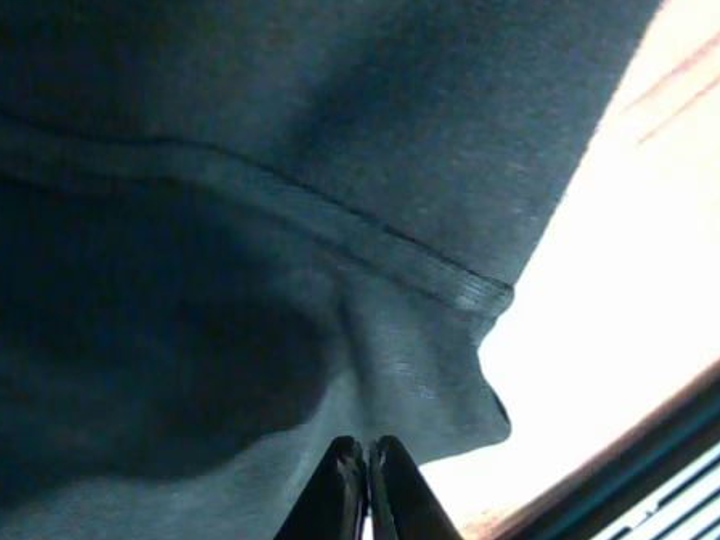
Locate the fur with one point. Not in view.
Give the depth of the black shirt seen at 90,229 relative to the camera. 10.0 cm.
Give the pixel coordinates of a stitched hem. 380,245
